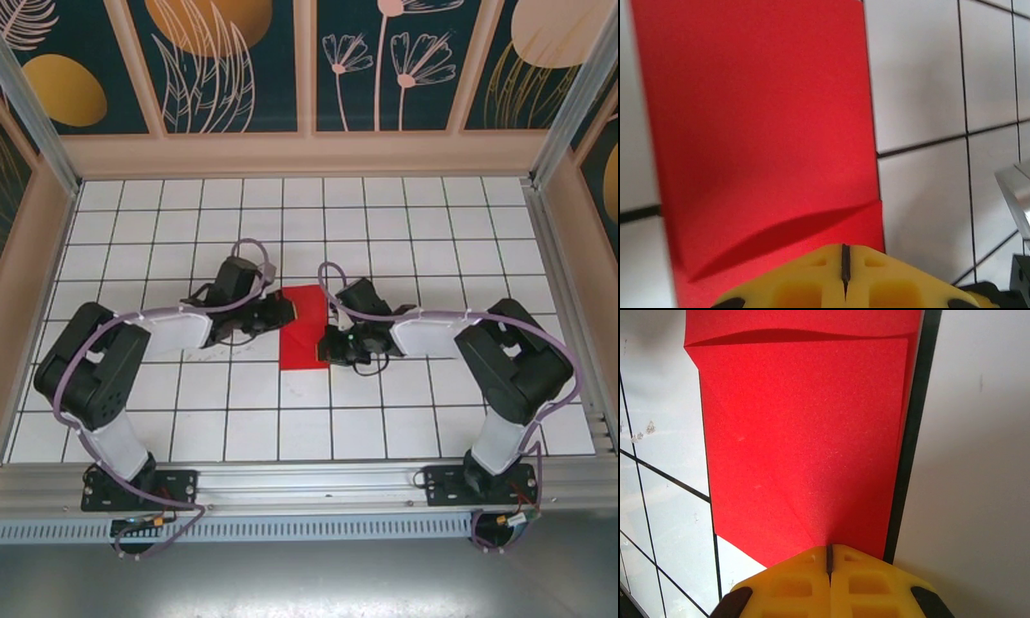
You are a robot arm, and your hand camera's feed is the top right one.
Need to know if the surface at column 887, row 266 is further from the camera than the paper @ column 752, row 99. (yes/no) No.
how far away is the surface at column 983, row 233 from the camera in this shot 25.3 cm.
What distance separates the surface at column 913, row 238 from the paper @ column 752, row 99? 12.7 cm.
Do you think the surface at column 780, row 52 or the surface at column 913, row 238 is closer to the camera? The surface at column 780, row 52.
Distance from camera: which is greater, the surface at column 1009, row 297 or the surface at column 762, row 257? The surface at column 1009, row 297.
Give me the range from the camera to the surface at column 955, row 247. 22.4 cm.
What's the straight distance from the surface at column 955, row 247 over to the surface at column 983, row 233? 4.6 cm.
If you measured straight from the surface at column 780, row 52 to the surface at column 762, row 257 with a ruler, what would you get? 8.1 cm.
